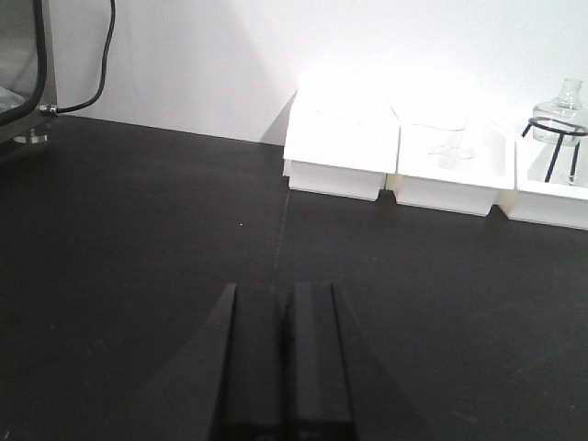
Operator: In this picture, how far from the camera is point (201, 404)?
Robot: 7.0 centimetres
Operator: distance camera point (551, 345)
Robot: 40.8 centimetres
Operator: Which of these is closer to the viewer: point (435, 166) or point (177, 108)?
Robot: point (435, 166)
